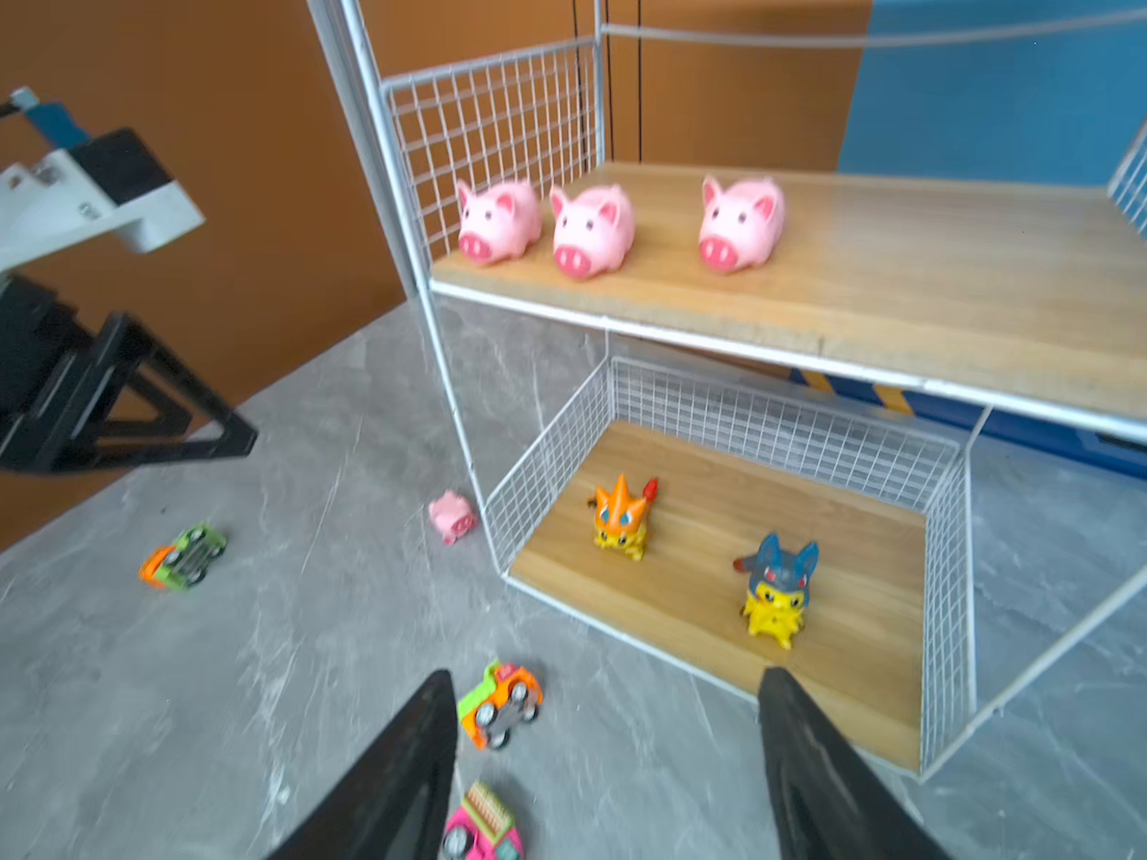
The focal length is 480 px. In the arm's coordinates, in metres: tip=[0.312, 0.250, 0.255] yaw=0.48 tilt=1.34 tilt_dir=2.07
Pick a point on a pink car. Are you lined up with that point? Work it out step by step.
Pink car: pixel (474, 819)
Going straight down, the gripper lands: below the picture
Gap right in the picture ≈ -0.084 m
Gap up in the picture ≈ 0.030 m
Picture right, in the arm's axes = (cos(yaw), sin(yaw)) = (cos(0.48), sin(0.48)) = (0.887, 0.462)
Picture up, in the arm's axes = (-sin(yaw), cos(yaw)) = (-0.462, 0.887)
Move = gap right * picture right + gap up * picture up = -0.084 * (0.887, 0.462) + 0.030 * (-0.462, 0.887) = (-0.088, -0.012) m
Goal = tip + move = (0.312, 0.250) + (-0.088, -0.012) = (0.224, 0.238) m
Length of the move = sqrt((-0.088)^2 + (-0.012)^2) = 0.089 m
Lined up (within 0.02 m)? 0.089 >= 0.02, so no
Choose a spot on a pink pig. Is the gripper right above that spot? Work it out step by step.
Pink pig: pixel (741, 222)
Going straight down, the gripper lands: below the picture
Gap right in the picture ≈ 0.058 m
Gap up in the picture ≈ 0.152 m
Picture right, in the arm's axes = (cos(yaw), sin(yaw)) = (cos(0.48), sin(0.48)) = (0.887, 0.462)
Picture up, in the arm's axes = (-sin(yaw), cos(yaw)) = (-0.462, 0.887)
Move = gap right * picture right + gap up * picture up = 0.058 * (0.887, 0.462) + 0.152 * (-0.462, 0.887) = (-0.019, 0.162) m
Goal = tip + move = (0.312, 0.250) + (-0.019, 0.162) = (0.293, 0.412) m
Length of the move = sqrt((-0.019)^2 + 0.162^2) = 0.163 m
Lined up (within 0.02 m)? 0.163 >= 0.02, so no
